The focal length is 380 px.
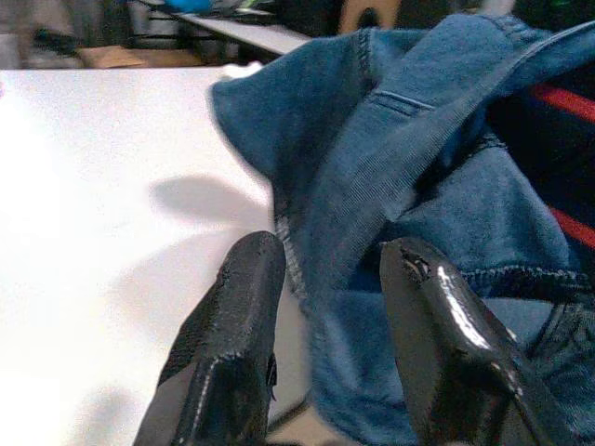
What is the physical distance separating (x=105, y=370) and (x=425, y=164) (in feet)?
0.65

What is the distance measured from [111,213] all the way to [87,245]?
0.145ft

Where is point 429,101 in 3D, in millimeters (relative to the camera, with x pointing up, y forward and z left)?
(54, 167, -58)

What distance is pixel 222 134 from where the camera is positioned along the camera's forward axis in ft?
0.88

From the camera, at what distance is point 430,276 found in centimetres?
7.3

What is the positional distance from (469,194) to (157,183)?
0.30 meters

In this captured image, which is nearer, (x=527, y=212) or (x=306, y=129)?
(x=527, y=212)

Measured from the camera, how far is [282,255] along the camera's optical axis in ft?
0.31

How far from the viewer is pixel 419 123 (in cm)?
15.7

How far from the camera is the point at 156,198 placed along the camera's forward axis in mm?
351

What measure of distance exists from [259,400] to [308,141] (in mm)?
210

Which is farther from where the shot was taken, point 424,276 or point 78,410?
point 78,410

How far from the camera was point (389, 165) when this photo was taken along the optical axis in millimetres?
148

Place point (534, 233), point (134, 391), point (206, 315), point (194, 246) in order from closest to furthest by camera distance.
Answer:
point (206, 315) → point (534, 233) → point (134, 391) → point (194, 246)

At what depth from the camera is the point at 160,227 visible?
0.32 meters

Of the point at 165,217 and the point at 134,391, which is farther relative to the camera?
the point at 165,217

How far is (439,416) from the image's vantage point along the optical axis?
0.07m

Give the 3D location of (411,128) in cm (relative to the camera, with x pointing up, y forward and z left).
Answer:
(4.0, 15.8, -4.7)

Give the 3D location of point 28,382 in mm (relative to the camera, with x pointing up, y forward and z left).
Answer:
(-83, 196, 142)

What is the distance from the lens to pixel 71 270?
0.27 metres

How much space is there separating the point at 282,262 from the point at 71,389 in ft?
0.57

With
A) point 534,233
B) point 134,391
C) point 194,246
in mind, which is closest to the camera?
point 534,233

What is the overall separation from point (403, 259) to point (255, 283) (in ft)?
0.11
